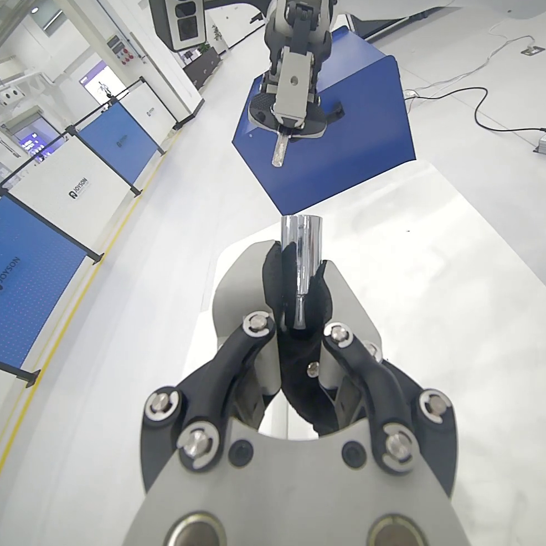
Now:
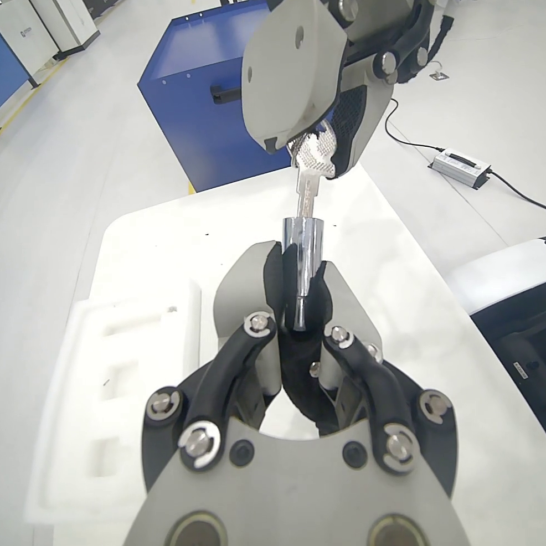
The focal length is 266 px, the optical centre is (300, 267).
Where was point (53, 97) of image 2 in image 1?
[177, 160]
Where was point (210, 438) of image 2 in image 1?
on the gripper
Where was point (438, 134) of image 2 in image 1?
[542, 114]
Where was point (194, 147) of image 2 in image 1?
[278, 181]
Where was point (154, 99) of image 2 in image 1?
[245, 150]
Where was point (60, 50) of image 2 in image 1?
[177, 121]
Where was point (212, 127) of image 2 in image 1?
[292, 162]
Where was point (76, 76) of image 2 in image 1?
[191, 139]
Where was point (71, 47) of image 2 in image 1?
[185, 117]
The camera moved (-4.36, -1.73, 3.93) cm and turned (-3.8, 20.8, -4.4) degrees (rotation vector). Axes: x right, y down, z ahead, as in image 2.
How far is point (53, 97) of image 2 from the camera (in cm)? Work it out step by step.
In image 1: (177, 160)
Lens distortion: too large to triangulate
Depth ≈ 315.6 cm
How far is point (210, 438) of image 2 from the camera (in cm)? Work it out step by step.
In image 1: it moves with the camera, so can't triangulate
Depth ≈ 6.0 cm
